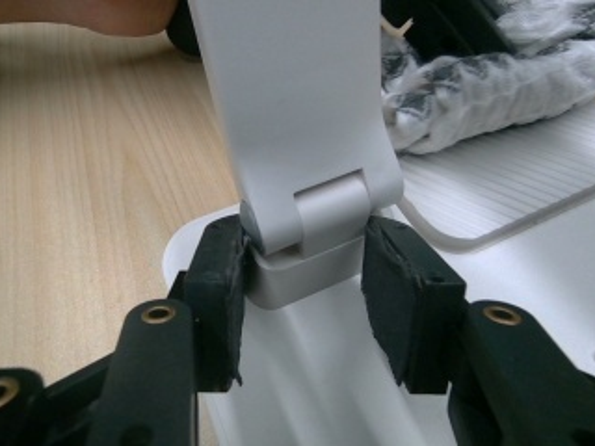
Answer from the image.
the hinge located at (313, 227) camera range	82 millimeters.
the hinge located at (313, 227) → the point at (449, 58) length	79 millimeters.
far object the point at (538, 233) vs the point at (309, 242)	The point at (538, 233).
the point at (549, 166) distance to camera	134 millimeters.
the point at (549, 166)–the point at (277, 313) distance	101 millimeters.
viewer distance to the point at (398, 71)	129 millimeters.
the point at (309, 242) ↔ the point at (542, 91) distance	93 millimeters.
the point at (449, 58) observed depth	125 millimeters.
